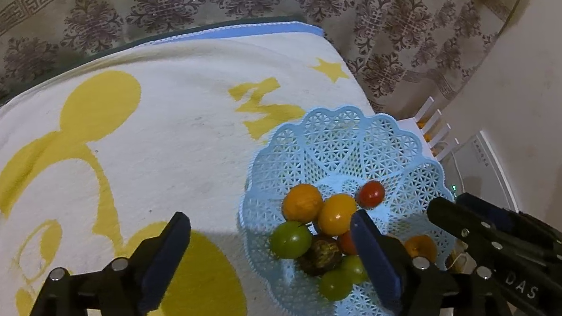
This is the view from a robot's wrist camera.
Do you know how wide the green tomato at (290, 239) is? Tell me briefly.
Something like 0.036m.
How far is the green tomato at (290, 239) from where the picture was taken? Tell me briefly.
It's roughly 0.190m from the lens.
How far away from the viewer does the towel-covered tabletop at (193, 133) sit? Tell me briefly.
Depth: 0.276m.
